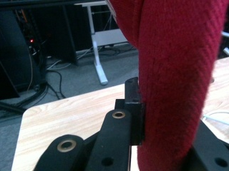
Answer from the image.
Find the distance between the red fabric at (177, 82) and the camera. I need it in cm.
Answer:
Approximately 5.3 centimeters
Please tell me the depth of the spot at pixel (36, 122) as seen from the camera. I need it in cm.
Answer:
Approximately 40.2 centimeters
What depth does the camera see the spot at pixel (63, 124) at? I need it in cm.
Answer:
Approximately 39.1 centimeters
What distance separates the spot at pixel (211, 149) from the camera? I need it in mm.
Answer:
Approximately 54 millimeters
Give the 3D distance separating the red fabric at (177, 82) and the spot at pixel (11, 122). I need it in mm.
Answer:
Approximately 1481 millimeters
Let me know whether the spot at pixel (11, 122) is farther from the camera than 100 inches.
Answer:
Nope
